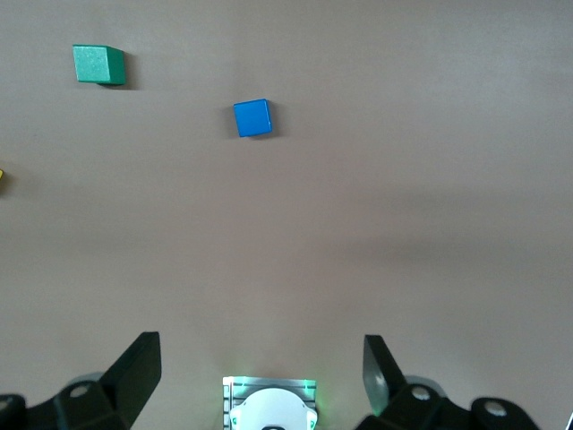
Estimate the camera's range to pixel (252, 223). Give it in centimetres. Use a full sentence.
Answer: The camera is separated from pixel (252, 223) by 61.6 centimetres.
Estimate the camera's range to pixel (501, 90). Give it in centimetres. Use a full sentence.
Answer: The camera is separated from pixel (501, 90) by 55.0 centimetres.
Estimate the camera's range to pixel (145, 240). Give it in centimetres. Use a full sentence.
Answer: The camera is separated from pixel (145, 240) by 62.6 centimetres.
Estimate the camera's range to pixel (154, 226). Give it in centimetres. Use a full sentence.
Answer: The camera is separated from pixel (154, 226) by 61.8 centimetres.
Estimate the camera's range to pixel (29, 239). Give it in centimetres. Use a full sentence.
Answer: The camera is separated from pixel (29, 239) by 62.5 centimetres.
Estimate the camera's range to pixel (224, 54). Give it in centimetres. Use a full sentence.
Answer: The camera is separated from pixel (224, 54) by 53.3 centimetres.
